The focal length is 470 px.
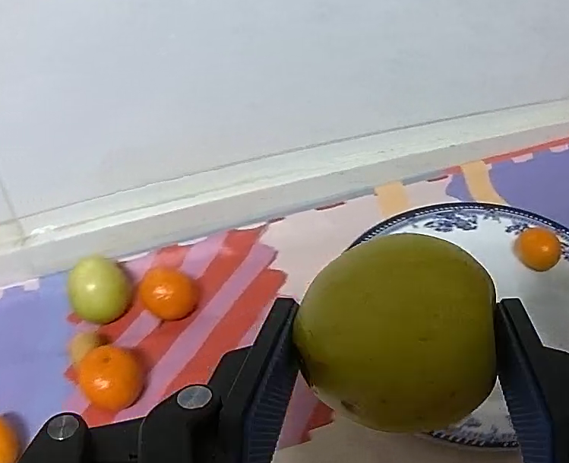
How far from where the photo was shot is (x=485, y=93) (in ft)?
1.270

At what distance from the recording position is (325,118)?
366mm

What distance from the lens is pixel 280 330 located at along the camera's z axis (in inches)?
4.13

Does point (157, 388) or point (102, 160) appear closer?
point (157, 388)

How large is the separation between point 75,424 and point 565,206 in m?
0.416

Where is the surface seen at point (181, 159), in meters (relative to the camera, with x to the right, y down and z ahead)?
(-0.082, -0.054, 0.358)

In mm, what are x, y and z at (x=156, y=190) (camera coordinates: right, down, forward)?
(-104, -31, 366)

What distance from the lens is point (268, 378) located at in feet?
0.295

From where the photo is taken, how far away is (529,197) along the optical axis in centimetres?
38.1

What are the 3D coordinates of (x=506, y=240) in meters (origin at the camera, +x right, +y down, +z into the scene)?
(0.172, 0.009, 0.336)

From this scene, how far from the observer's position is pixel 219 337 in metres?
0.313

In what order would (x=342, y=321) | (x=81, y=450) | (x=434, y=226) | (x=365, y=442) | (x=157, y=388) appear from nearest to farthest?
1. (x=81, y=450)
2. (x=342, y=321)
3. (x=365, y=442)
4. (x=157, y=388)
5. (x=434, y=226)

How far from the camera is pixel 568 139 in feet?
1.384

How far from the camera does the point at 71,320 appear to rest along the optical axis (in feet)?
1.107

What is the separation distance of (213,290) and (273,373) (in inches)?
10.26

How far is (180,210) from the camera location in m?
0.366

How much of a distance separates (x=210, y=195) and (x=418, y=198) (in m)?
0.177

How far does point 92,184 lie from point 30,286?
10.8cm

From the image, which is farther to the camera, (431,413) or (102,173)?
(102,173)

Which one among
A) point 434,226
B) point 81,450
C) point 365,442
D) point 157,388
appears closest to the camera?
point 81,450

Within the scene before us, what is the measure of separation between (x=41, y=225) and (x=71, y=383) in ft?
0.442

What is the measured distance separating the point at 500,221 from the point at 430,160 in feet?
0.283
